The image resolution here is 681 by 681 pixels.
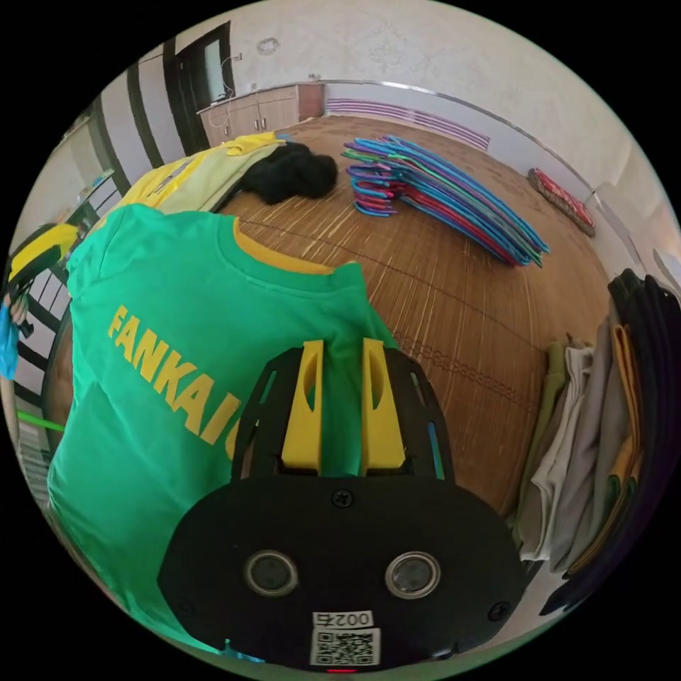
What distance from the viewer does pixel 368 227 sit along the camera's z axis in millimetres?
304

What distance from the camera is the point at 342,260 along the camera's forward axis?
0.27m

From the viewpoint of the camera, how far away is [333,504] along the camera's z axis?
0.142 ft

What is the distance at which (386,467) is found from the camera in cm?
5.9

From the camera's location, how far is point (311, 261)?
0.26m

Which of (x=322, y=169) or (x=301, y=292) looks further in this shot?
(x=322, y=169)

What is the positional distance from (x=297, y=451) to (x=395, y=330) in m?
0.19

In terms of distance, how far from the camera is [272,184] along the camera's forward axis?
300 millimetres

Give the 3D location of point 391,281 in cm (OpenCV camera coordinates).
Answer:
(6.5, -8.7, 25.8)

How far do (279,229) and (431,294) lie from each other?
26.5 cm

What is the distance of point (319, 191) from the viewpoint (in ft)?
1.05

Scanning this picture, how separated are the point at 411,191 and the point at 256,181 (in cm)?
31.9

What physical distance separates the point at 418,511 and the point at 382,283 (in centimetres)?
25.2

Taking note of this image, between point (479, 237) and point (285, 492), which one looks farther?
point (479, 237)

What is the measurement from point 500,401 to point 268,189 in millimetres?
529

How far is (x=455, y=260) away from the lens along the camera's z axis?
0.954ft

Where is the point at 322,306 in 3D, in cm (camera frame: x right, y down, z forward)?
(-2.2, -4.1, 20.6)

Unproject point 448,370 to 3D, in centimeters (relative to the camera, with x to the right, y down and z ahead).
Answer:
(12.5, 3.1, 21.5)

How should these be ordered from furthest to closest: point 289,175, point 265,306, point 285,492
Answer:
1. point 289,175
2. point 265,306
3. point 285,492

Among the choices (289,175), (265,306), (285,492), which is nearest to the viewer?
(285,492)

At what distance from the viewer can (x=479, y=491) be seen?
162 mm

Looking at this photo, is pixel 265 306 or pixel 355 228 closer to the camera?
pixel 265 306

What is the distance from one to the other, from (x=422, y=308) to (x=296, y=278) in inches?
6.44
